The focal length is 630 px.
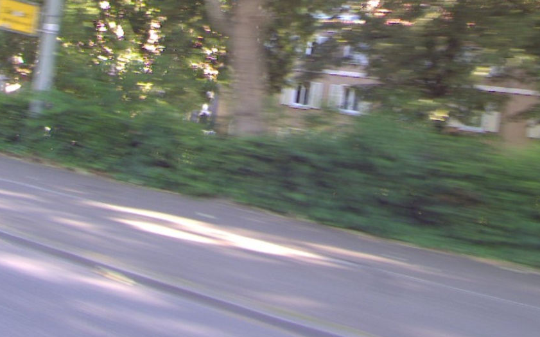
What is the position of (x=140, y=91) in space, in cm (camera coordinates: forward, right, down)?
(1416, -289, -168)

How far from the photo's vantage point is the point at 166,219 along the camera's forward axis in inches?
342

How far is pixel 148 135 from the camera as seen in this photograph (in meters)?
11.6

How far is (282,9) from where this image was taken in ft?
94.4

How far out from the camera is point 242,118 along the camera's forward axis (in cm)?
1099

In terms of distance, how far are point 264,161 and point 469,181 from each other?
3.45 m

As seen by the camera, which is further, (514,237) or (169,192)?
(169,192)

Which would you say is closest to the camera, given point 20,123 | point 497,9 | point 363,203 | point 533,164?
point 533,164

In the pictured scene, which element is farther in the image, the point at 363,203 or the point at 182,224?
the point at 363,203

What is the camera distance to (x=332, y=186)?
9868mm

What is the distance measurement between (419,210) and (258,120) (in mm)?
3165

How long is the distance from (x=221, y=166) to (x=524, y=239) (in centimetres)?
491

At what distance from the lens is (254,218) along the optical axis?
9.44 meters

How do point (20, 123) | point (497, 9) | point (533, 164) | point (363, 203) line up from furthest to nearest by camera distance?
point (497, 9) → point (20, 123) → point (363, 203) → point (533, 164)

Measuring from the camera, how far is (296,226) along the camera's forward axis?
9.43m

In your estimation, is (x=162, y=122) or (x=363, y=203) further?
(x=162, y=122)

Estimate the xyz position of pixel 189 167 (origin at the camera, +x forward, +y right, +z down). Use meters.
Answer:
(10.96, -1.40, -0.03)

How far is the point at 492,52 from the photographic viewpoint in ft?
49.1

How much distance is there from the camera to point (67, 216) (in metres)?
8.18

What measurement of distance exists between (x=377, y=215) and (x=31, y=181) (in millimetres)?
5830

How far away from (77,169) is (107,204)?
352 cm

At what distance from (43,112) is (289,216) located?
6118 millimetres

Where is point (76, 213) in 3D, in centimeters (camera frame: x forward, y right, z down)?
(839, -254, 56)
